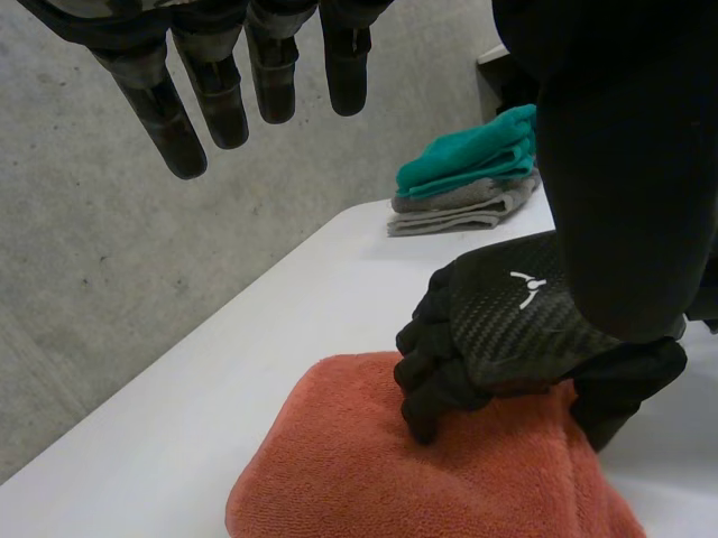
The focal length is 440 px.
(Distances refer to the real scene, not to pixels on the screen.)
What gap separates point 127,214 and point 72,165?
0.305 feet

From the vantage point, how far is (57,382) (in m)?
0.566

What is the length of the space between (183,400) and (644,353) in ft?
1.550

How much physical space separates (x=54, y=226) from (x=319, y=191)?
510 mm

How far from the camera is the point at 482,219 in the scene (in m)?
0.597

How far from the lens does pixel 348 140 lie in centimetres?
103.7

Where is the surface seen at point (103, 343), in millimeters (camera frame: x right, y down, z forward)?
(-358, 99, 610)

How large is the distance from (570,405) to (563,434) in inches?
0.71

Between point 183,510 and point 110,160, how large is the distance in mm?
497

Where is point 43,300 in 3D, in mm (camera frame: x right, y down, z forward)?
(-405, 36, 558)

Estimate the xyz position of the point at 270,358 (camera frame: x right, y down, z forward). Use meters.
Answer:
(-0.105, 0.101, 0.520)

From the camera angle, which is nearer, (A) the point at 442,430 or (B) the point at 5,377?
(A) the point at 442,430

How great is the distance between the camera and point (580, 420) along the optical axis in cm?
22.8

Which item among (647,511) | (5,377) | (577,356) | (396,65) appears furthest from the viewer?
(396,65)

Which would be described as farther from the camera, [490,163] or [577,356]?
[490,163]

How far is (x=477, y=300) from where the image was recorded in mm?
215

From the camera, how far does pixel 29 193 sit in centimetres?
55.1

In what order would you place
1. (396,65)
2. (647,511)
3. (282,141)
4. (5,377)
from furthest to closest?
1. (396,65)
2. (282,141)
3. (5,377)
4. (647,511)

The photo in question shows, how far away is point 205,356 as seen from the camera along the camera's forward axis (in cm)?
59.7

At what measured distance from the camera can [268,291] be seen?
729 mm

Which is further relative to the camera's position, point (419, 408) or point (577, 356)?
point (419, 408)

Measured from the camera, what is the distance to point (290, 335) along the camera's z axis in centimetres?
55.2

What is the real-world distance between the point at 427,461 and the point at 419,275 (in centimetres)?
33.1
